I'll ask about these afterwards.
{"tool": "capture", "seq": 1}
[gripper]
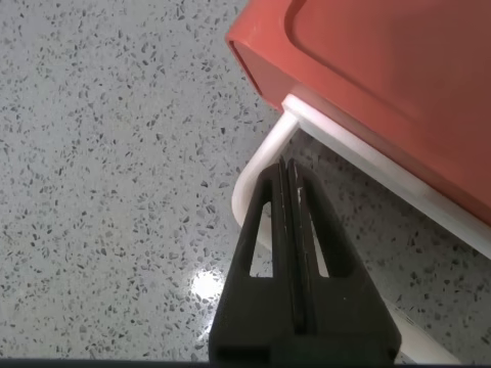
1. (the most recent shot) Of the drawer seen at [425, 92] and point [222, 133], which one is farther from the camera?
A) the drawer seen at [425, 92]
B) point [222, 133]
B
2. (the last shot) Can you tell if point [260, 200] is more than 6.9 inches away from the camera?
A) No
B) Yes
A
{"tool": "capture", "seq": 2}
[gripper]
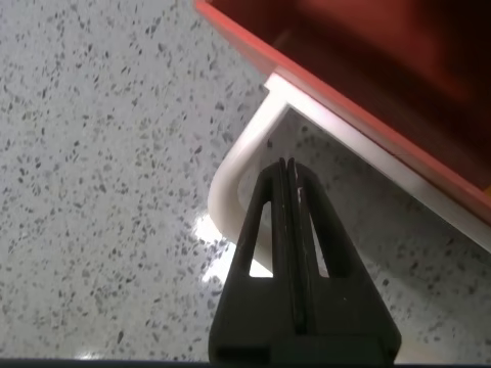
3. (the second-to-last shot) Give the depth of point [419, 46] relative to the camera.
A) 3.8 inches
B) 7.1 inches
A
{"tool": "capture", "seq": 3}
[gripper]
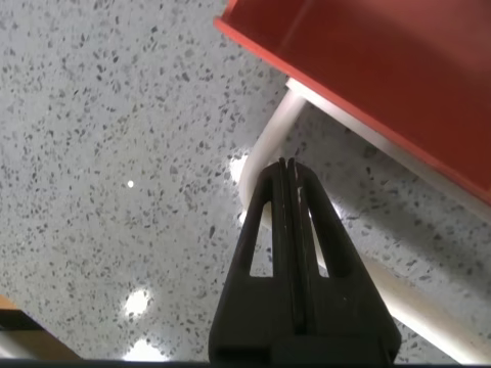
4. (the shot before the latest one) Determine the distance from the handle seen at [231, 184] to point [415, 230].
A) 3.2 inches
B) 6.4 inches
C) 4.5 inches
A
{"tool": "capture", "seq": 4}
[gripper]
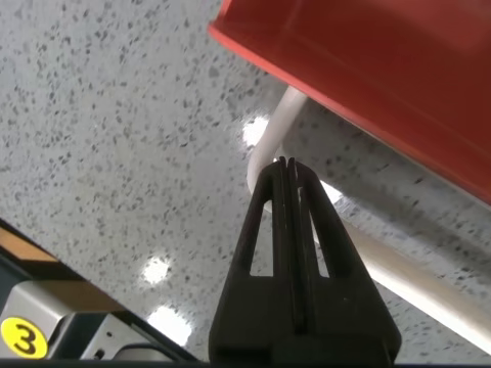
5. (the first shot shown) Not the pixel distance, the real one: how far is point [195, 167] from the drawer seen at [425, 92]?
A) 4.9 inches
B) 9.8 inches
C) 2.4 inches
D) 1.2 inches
A
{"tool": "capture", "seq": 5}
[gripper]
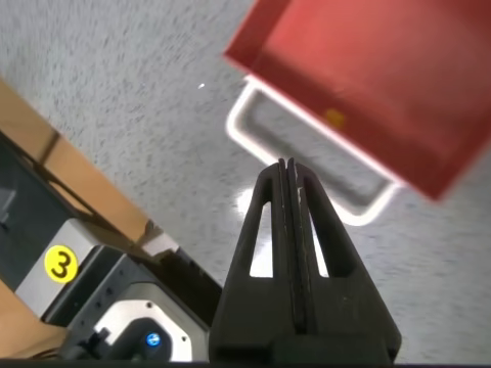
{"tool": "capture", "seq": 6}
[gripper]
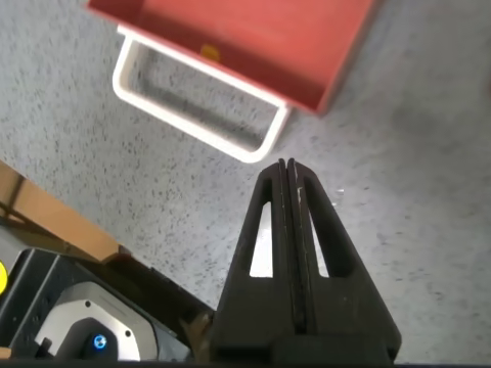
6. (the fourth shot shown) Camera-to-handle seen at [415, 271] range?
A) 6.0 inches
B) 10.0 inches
A
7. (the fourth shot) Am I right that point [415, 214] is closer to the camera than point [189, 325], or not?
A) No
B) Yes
B
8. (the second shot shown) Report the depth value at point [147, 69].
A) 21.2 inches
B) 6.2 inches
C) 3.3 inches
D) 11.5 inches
B
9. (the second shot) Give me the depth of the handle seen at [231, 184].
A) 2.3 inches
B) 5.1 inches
B
